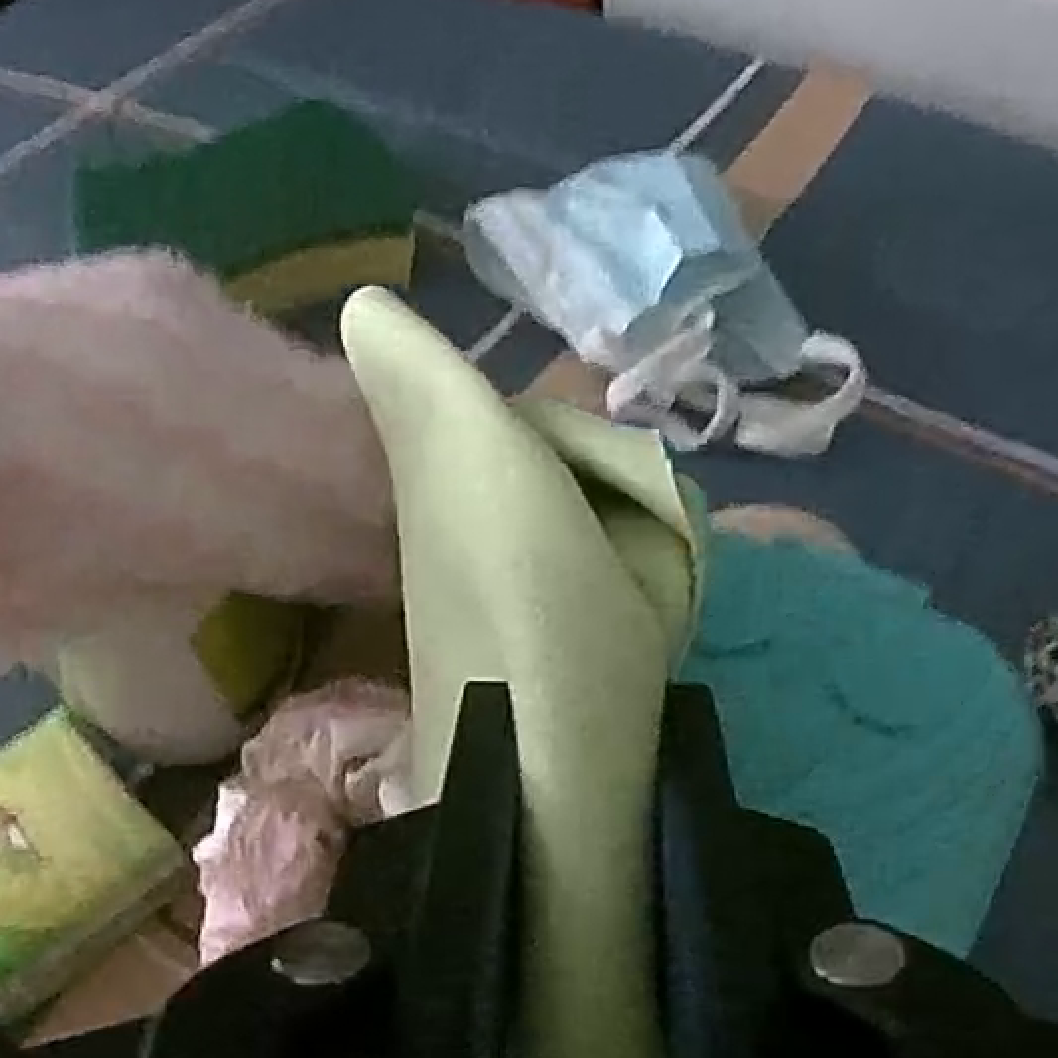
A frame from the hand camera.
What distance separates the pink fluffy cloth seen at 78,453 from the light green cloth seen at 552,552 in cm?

9.8

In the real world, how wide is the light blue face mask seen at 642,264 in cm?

5.2

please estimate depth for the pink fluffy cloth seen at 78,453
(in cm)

18.2

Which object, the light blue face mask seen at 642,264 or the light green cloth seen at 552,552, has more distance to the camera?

light blue face mask

